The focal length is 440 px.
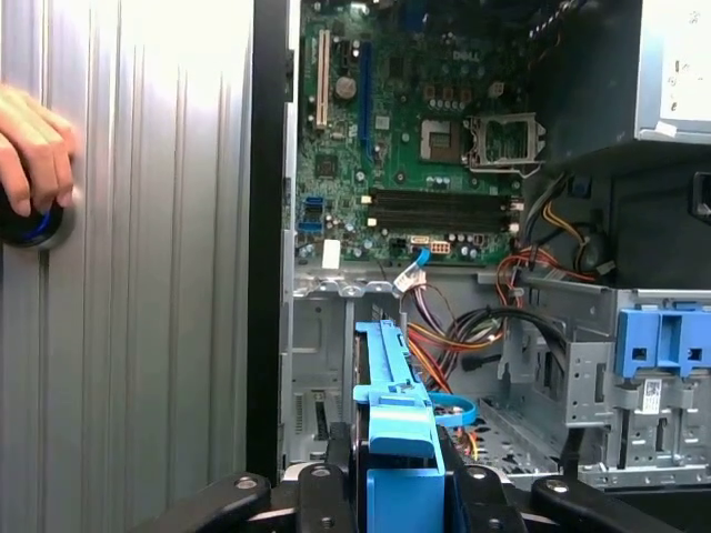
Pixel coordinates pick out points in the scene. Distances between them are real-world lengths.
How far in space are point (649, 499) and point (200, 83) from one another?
0.508 m

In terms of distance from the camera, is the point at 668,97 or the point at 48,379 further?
the point at 48,379

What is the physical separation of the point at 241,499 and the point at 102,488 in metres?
0.430

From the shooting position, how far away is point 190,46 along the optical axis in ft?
1.356

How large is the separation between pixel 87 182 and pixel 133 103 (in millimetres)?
86

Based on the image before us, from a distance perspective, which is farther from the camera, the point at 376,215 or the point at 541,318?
the point at 376,215

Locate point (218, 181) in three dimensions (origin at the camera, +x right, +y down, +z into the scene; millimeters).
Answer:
(-133, -88, 425)

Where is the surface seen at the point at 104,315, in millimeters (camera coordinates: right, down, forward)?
(-241, 42, 419)

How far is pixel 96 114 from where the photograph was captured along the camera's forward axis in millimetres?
407

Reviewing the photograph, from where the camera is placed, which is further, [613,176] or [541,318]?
[613,176]

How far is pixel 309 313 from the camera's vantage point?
0.440 m

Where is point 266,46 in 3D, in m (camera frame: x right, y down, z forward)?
(-0.052, -0.131, 0.252)

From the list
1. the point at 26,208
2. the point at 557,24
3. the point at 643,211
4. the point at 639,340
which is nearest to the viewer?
the point at 639,340

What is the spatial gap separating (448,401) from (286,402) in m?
0.126

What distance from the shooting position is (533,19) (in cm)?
40.0

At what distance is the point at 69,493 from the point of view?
423 millimetres

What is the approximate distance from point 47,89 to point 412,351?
1.346 feet

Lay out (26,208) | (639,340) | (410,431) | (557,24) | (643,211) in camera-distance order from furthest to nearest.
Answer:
(643,211), (557,24), (26,208), (639,340), (410,431)

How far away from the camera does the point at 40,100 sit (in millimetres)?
400

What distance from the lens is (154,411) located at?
430 millimetres

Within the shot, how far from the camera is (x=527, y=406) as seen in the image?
0.425m

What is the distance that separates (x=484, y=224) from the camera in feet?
1.424

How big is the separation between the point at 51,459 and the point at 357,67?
477 mm
